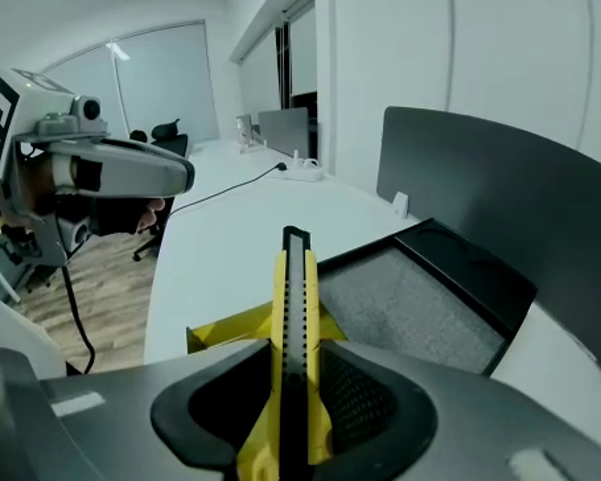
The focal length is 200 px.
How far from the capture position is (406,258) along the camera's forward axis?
26.1cm

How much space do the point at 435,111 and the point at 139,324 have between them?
1.746 meters

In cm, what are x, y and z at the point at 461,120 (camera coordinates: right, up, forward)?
(28.6, 21.2, 26.7)

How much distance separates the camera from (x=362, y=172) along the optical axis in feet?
2.366

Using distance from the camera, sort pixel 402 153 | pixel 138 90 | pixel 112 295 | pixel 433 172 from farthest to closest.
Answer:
1. pixel 138 90
2. pixel 112 295
3. pixel 402 153
4. pixel 433 172

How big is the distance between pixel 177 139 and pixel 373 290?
1922 millimetres

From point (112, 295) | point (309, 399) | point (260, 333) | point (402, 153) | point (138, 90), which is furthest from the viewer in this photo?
point (138, 90)

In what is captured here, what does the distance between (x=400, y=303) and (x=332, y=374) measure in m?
0.148

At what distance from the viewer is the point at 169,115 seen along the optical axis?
6.587 feet

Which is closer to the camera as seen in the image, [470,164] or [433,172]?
[470,164]

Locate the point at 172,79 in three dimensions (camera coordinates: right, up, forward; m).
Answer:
(-1.566, 1.994, 1.800)

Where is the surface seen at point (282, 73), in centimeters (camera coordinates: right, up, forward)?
(-13.6, 129.5, 127.6)

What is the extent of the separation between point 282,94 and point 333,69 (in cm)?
92.9

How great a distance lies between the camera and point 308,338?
11.2 cm

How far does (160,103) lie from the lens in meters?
1.883

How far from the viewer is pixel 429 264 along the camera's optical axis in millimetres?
232

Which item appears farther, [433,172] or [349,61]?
[349,61]

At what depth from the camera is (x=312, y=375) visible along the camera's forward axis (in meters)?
0.102

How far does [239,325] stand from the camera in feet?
0.747

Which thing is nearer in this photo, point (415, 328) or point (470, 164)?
point (415, 328)

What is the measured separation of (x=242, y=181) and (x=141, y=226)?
0.630 metres

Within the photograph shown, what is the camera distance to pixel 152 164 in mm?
107

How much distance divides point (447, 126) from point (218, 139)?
8.766 feet
